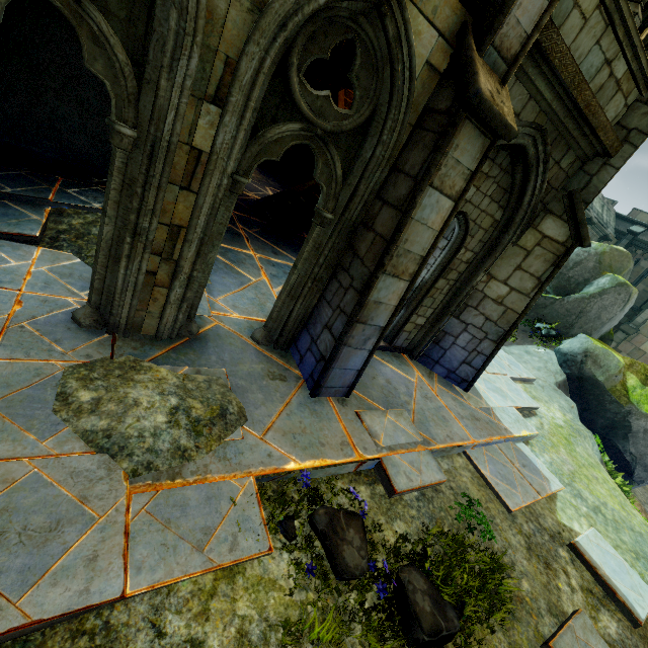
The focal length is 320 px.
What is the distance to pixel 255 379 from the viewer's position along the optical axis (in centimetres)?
435

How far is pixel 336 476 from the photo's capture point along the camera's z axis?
3926 millimetres

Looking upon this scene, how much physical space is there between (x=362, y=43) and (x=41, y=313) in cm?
442

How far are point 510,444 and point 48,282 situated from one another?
8.13 meters

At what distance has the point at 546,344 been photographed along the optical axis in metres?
12.9

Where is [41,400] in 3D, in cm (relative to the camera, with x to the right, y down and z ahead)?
(-251, 68, 288)

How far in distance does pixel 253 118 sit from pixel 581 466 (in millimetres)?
9529

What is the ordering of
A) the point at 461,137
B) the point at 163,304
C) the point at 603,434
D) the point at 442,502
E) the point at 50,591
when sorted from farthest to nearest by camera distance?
the point at 603,434
the point at 442,502
the point at 163,304
the point at 461,137
the point at 50,591

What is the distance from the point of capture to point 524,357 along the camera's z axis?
1234cm

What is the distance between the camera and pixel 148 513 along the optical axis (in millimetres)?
2566

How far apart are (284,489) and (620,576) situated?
538cm

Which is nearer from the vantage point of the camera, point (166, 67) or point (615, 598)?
point (166, 67)

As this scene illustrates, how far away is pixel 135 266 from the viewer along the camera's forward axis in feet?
11.3

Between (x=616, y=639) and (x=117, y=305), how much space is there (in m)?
7.25

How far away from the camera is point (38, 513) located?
7.38ft

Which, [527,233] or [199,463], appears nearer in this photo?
[199,463]

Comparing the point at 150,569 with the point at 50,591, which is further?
the point at 150,569

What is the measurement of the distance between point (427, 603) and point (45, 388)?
4.08m

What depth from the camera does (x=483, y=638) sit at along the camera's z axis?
3.23 meters

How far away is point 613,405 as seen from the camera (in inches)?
427

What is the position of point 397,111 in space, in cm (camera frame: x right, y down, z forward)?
(80, -232, 355)

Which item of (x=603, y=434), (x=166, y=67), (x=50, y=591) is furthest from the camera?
(x=603, y=434)

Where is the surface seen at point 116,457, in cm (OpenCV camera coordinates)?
(-176, 113, 276)
